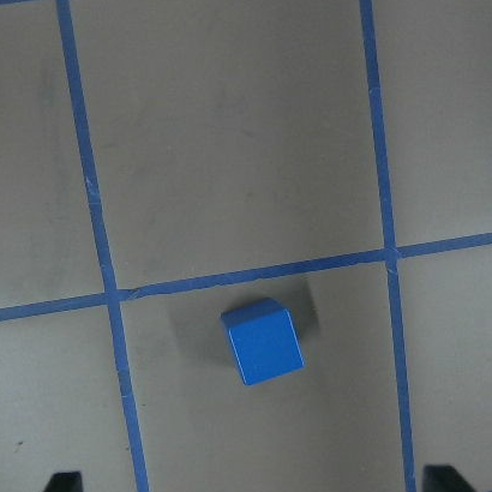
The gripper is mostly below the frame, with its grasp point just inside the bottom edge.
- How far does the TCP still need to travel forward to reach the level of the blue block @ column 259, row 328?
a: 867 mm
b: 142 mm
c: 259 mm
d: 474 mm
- c
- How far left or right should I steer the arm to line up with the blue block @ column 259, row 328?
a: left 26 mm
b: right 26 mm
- b
